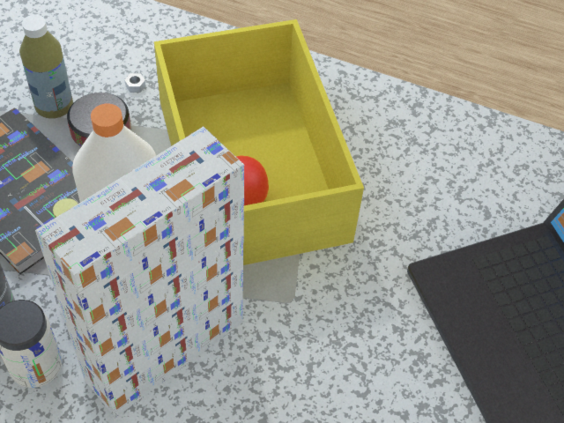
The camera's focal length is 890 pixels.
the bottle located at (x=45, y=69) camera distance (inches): 46.9
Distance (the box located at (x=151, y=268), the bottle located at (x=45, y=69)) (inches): 18.3
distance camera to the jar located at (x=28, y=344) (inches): 37.5
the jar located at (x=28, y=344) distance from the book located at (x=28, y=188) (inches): 11.3
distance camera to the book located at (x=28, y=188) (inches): 46.1
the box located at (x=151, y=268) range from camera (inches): 33.2
